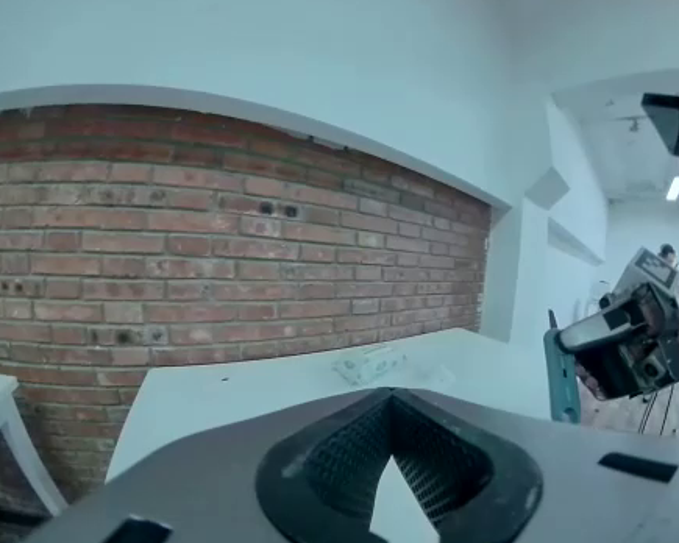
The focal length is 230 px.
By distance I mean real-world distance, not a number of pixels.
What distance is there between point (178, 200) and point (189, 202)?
0.092 feet

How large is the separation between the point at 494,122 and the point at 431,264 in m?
0.76

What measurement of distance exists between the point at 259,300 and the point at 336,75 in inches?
25.56

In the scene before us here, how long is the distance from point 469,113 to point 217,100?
2.958 feet

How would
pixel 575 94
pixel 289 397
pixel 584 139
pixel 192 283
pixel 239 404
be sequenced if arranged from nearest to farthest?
pixel 239 404 → pixel 289 397 → pixel 192 283 → pixel 575 94 → pixel 584 139

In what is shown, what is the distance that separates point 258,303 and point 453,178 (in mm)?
794

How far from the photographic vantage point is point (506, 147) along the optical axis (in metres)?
0.90

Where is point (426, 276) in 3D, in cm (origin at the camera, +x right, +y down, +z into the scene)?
(35.5, 2.2, 91.6)

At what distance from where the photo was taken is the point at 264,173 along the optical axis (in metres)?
0.63

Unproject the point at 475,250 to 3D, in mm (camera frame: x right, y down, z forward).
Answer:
(671, -109, 1047)

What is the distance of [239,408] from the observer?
0.43 metres

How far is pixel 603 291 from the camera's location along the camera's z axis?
71.59 inches

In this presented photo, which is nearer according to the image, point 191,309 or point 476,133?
point 191,309

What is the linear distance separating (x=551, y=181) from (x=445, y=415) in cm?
137.9

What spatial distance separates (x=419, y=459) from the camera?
81 mm

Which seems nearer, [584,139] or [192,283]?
[192,283]

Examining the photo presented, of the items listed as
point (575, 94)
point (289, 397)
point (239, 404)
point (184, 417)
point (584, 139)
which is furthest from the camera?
point (584, 139)

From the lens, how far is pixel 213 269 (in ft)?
1.96

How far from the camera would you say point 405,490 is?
242 mm

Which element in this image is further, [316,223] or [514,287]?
[514,287]

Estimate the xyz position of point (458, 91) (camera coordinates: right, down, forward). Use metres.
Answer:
(0.445, -0.739, 0.735)

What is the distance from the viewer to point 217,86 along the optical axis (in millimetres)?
433

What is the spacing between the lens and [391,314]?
84.9 centimetres
